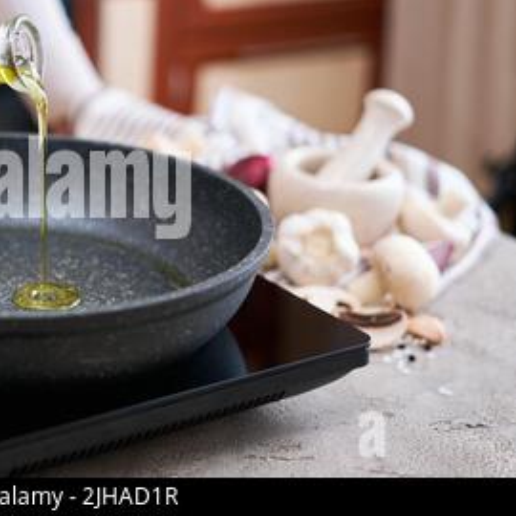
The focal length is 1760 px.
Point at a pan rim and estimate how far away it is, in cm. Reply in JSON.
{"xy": [18, 316], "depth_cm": 95.3}
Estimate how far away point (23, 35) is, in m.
1.105
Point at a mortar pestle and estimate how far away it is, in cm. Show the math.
Location: (348, 172)
Edges: (278, 218), (411, 121)
Span in the image = sqrt((411 - 278)^2 + (218 - 121)^2) = 165 px
Real span ≈ 11.9 cm
Depth = focal length * real span / span in the image = 1760 * 11.9 / 165 = 126.9 cm
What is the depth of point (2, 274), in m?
1.143
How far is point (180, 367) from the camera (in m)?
1.035
